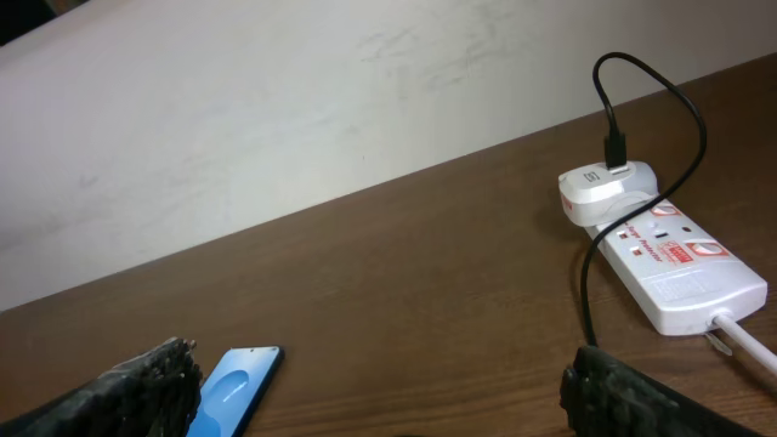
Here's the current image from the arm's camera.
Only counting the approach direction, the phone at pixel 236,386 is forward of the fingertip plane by 18.4 centimetres.
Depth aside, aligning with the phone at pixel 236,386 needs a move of 13.5 centimetres left and 21.3 centimetres down.
